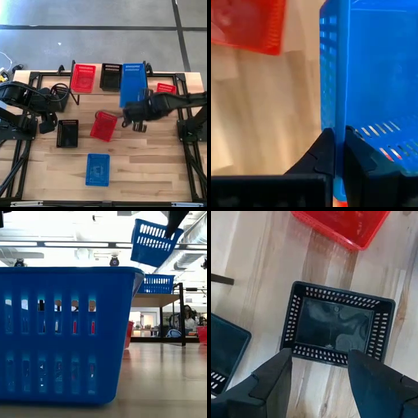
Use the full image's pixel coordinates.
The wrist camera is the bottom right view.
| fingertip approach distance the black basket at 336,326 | 0.244 m. |
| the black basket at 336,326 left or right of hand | Right. |
